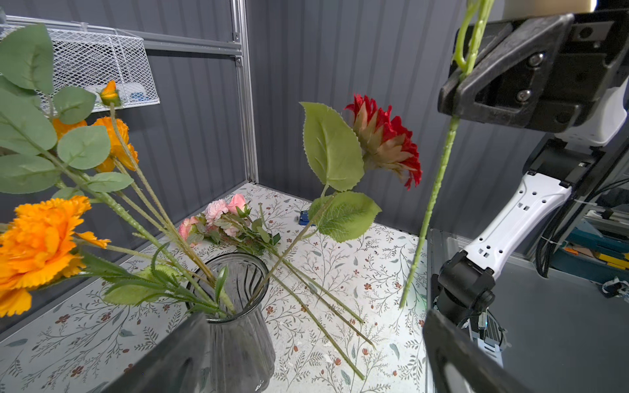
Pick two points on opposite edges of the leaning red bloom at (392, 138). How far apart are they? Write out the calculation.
Actual span ≈ 4.7 cm
Edges: (362, 148), (411, 132)
Span in the image = √((411 − 362)² + (148 − 132)²) = 52 px
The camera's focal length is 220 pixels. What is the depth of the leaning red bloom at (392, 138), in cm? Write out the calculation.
Distance = focal length × actual span / span in the image = 220 × 4.7 / 52 = 19.9 cm
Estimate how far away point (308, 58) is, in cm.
68.0
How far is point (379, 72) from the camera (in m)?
0.617
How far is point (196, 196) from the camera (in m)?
0.756
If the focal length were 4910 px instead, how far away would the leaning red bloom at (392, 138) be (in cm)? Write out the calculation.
Distance = focal length × actual span / span in the image = 4910 × 4.7 / 52 = 443.8 cm
